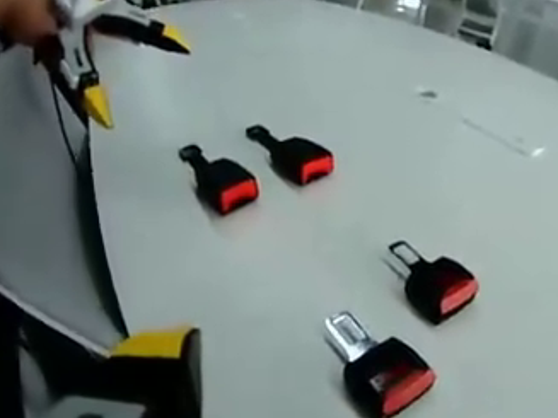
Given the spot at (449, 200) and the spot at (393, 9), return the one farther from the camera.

The spot at (393, 9).

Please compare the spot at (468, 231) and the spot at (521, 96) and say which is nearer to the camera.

The spot at (468, 231).

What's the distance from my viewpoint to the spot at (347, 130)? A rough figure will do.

51 cm.

